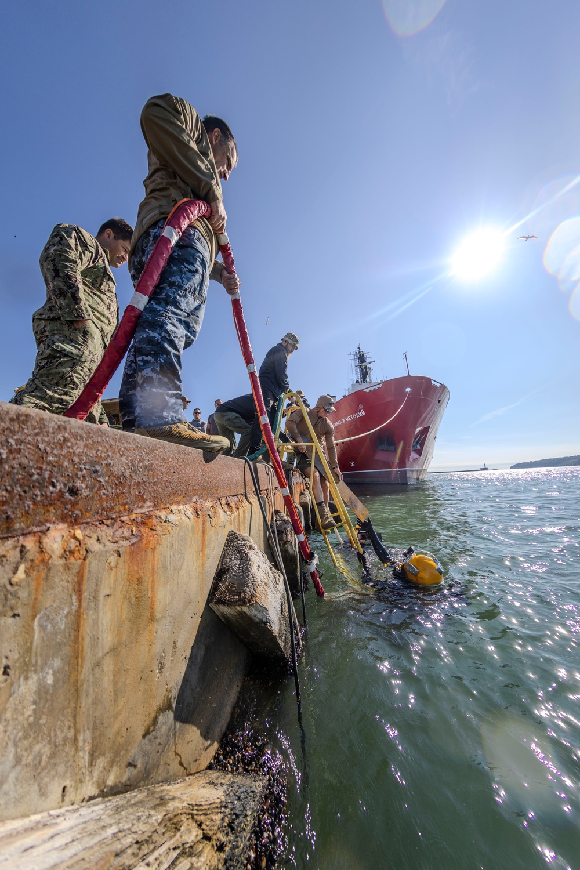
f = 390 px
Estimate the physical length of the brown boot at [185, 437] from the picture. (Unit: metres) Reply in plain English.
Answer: The object referred to as the brown boot at [185, 437] is roughly 0.33 m long.
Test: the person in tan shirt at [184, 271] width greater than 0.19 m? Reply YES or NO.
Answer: YES.
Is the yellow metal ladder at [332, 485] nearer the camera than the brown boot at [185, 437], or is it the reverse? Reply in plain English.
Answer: Of the yellow metal ladder at [332, 485] and the brown boot at [185, 437], the shallower in depth is the brown boot.
